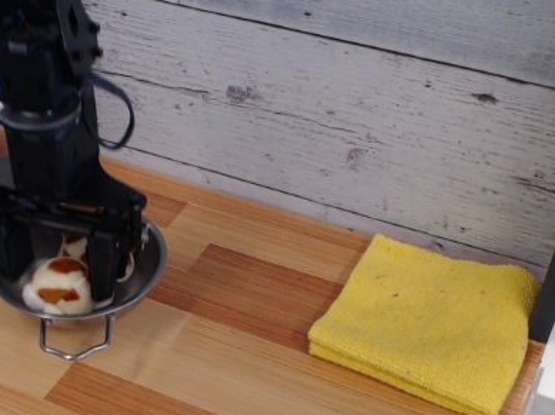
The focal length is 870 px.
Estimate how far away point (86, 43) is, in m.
0.396
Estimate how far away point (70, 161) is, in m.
0.425
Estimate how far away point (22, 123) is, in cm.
39.5
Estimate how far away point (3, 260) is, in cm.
46.9
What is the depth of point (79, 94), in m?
0.417
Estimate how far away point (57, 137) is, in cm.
40.5
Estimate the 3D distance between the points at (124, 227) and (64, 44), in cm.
10.1
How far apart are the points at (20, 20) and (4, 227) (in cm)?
11.1
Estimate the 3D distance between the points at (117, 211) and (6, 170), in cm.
6.2
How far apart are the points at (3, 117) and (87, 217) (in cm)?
7.1
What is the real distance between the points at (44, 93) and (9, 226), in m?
0.096
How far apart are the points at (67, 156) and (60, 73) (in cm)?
4.3
